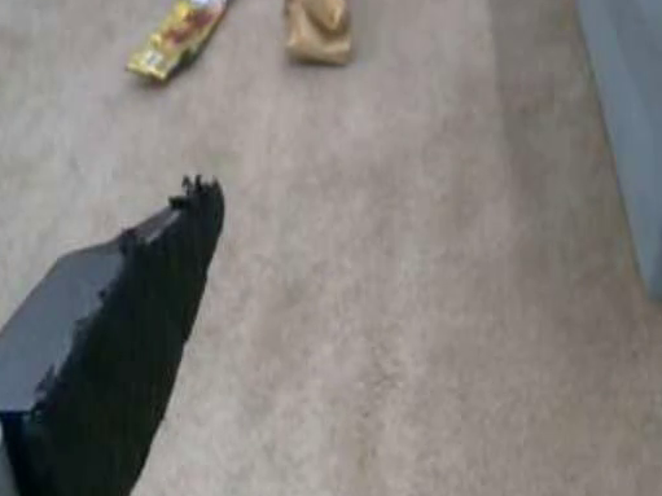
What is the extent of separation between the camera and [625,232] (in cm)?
57.6

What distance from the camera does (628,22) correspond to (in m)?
0.521

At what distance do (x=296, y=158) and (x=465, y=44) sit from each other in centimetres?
25.6

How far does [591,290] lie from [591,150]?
6.05 inches

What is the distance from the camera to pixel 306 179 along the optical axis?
697 mm

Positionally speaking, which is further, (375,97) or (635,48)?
(375,97)

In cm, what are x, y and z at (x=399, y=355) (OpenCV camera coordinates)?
(6.1, 6.9, 54.7)

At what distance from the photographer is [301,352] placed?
1.867ft

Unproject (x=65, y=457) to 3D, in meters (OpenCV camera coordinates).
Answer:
(-0.028, 0.017, 0.074)

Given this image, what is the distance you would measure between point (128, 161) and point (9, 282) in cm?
15.7

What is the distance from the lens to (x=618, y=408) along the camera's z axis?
1.569 feet

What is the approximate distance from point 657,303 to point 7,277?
0.630m

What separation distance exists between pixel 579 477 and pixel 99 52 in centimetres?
76.2

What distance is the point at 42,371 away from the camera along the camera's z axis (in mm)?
74

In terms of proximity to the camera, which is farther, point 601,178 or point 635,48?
point 601,178

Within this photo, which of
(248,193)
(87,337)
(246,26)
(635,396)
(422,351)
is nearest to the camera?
(87,337)

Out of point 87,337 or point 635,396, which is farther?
point 635,396

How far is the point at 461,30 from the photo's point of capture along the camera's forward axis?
0.816 meters

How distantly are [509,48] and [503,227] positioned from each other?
25.2cm

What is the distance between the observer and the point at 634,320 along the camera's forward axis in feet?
1.705

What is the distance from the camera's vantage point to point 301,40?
2.627ft

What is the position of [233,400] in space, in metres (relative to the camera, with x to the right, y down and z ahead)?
(-0.078, 0.096, 0.555)

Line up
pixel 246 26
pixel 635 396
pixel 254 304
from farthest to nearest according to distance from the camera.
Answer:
1. pixel 246 26
2. pixel 254 304
3. pixel 635 396
